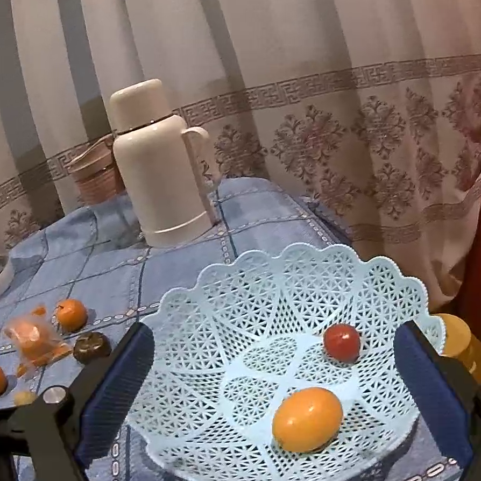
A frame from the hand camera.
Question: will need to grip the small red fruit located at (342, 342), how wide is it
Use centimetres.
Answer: I'd estimate 2.8 cm.

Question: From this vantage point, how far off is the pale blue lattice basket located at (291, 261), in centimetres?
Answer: Maybe 29.8 cm.

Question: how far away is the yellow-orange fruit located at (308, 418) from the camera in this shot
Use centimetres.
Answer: The camera is 16.7 cm from the yellow-orange fruit located at (308, 418).

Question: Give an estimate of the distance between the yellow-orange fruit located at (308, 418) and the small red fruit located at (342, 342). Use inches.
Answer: Straight line: 2.9 in.

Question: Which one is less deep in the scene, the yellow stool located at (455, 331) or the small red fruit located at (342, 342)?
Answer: The small red fruit is nearer the lens.

